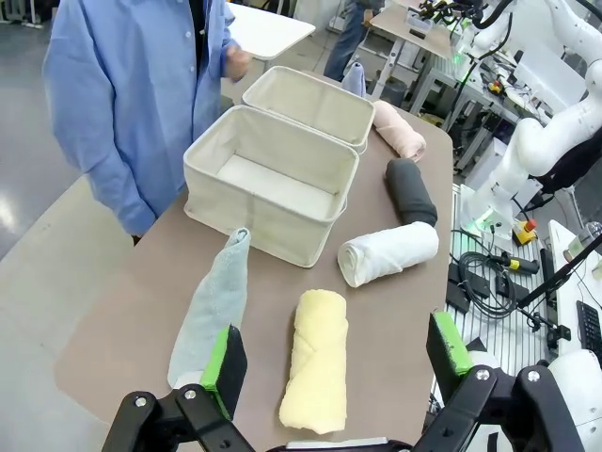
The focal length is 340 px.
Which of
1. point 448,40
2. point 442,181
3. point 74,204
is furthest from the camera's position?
point 448,40

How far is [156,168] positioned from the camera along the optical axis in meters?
0.677

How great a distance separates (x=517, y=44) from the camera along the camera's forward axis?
307.0cm

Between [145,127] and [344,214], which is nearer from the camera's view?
[145,127]

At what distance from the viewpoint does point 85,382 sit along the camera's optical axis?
0.413 meters

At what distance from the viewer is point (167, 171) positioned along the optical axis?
699 mm

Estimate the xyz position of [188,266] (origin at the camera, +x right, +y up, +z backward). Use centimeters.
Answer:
(-19.7, -6.3, -58.2)

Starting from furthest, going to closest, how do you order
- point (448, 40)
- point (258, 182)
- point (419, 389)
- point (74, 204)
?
point (448, 40)
point (74, 204)
point (258, 182)
point (419, 389)

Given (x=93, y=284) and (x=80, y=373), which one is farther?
(x=93, y=284)

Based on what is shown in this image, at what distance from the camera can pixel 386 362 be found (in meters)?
0.561

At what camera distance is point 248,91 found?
0.702 meters

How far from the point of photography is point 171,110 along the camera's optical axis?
62.6cm

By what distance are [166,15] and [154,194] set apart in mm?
389

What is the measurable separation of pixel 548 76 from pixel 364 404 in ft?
8.924

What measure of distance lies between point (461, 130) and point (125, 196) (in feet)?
9.127

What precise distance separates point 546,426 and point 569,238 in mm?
1470

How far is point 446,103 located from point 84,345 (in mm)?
3224

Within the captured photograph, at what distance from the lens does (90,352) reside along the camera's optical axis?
17.43 inches

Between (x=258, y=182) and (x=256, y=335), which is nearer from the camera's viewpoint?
(x=256, y=335)

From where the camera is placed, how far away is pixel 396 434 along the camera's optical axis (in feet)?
1.580

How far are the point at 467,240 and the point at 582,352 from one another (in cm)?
66.8

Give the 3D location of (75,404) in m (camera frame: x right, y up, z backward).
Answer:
(-0.893, -0.694, -1.023)

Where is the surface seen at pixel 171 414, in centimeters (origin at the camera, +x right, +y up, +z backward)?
(-3.8, -5.5, -8.7)
